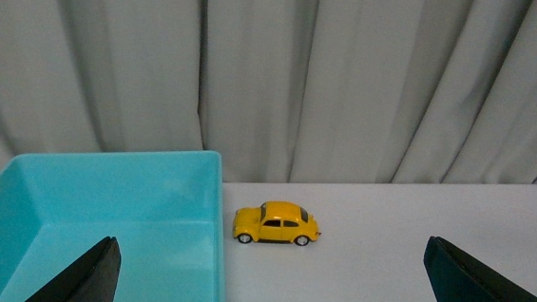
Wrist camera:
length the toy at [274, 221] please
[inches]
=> 3.9in
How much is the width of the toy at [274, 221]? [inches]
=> 1.9in
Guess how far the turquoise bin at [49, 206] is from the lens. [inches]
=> 18.6in
